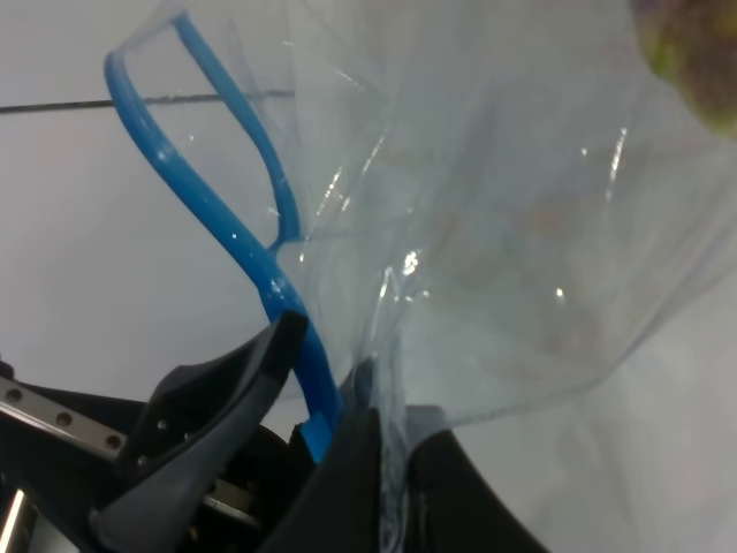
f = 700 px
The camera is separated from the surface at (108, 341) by 51 centimetres.
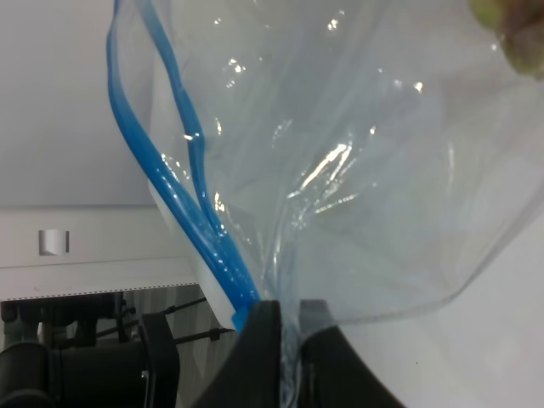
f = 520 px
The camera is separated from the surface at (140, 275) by 112 centimetres.
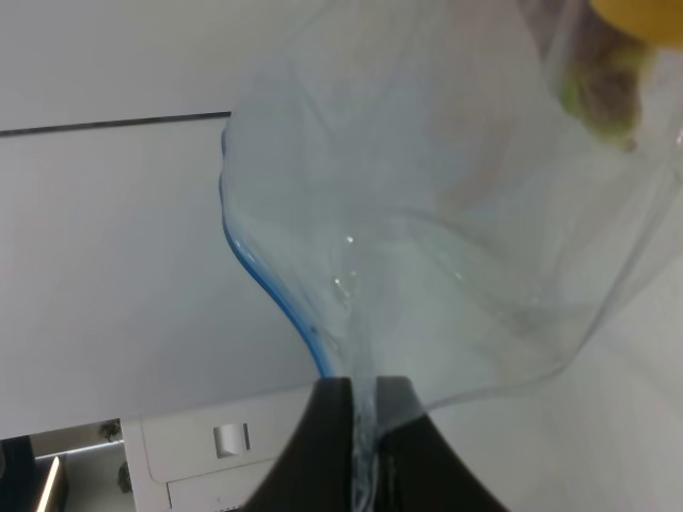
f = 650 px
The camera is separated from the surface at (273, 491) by 8 centimetres.
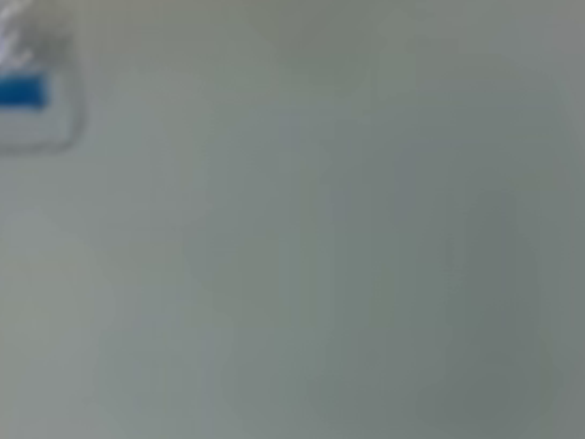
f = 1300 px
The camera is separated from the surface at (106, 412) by 37 centimetres.
